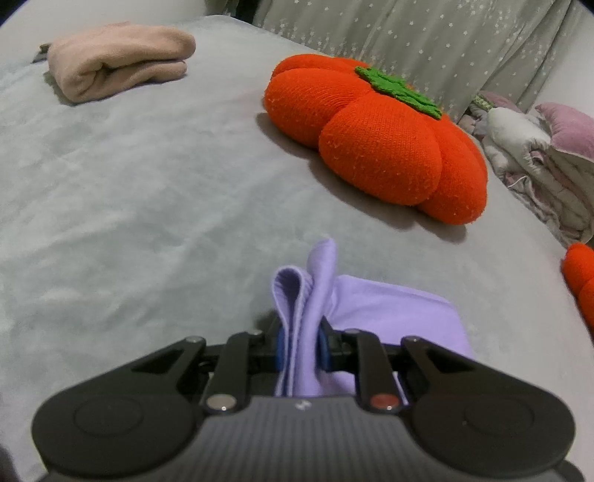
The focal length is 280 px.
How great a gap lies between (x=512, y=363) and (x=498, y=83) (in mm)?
2389

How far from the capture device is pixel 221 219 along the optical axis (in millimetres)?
208

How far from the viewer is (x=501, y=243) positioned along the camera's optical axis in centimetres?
40.1

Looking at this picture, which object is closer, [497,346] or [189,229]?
[189,229]

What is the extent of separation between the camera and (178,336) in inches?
5.61

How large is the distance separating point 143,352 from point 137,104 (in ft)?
1.030

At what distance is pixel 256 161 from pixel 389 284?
0.587ft

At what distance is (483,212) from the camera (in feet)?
1.483

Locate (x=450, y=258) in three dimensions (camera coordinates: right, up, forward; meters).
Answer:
(0.175, -0.004, 0.297)

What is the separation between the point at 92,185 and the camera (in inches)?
6.96

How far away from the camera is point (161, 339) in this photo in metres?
0.137

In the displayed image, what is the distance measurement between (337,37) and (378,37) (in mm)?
308

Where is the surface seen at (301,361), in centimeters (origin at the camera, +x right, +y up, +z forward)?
(-0.1, -4.7, 11.7)

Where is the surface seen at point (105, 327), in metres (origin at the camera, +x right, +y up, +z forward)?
(-0.114, -0.042, 0.125)

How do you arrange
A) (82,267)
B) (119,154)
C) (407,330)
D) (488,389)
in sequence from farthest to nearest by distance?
(119,154)
(407,330)
(82,267)
(488,389)

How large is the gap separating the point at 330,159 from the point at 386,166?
5.8 cm

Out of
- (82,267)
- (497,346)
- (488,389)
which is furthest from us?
(497,346)

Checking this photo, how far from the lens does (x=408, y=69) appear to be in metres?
1.636

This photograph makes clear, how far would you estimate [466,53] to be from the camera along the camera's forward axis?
1390 millimetres

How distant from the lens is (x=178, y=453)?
0.040 meters

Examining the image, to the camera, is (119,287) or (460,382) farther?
(119,287)

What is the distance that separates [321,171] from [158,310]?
0.226 m
